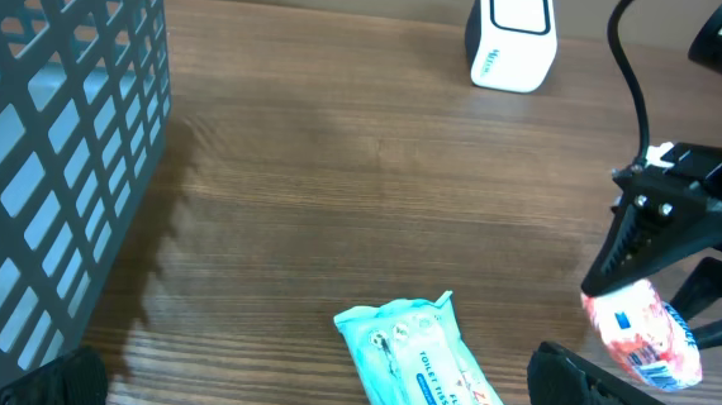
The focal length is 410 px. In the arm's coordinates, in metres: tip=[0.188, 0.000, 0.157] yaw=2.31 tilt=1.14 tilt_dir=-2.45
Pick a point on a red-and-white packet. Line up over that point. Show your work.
Red-and-white packet: pixel (642, 329)
Where the gripper would land: below the image
Offset right in the image ≈ 0.193 m
Offset up in the image ≈ 0.065 m
Image right, in the arm's axes = (cos(yaw), sin(yaw)) = (cos(2.31), sin(2.31)) = (-0.674, 0.739)
Image up, in the arm's axes = (-sin(yaw), cos(yaw)) = (-0.739, -0.674)
Move = offset right · image right + offset up · image up = 0.193 · (-0.674, 0.739) + 0.065 · (-0.739, -0.674) = (-0.178, 0.099) m
New position = tip + move = (0.188, 0.000) + (-0.178, 0.099) = (0.010, 0.099) m
Length of the move = √((-0.178)² + 0.099²) = 0.204 m
Lined up before moving (within 0.02 m)? 0.204 ≥ 0.02, so no
